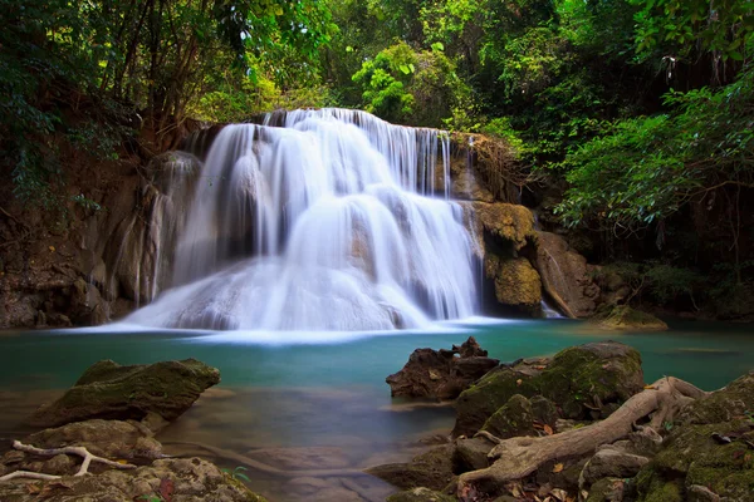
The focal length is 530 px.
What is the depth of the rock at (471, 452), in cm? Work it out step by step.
Edge pixels: (454, 446), (494, 446)
Physical size ≈ 23.3 cm
Apparent size = 494 − 454 = 40 px
Distance = focal length × physical size / apparent size = 530 × 23.3 / 40 = 308.7 cm
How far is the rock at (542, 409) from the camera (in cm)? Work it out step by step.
Edge pixels: (543, 396), (543, 424)
Physical size ≈ 18.5 cm
Apparent size = 424 − 396 = 28 px
Distance = focal length × physical size / apparent size = 530 × 18.5 / 28 = 350.2 cm
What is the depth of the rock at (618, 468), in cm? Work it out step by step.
Edge pixels: (581, 472), (649, 459)
Physical size ≈ 31.8 cm
Apparent size = √((649 − 581)² + (472 − 459)²) = 69 px
Distance = focal length × physical size / apparent size = 530 × 31.8 / 69 = 244.3 cm
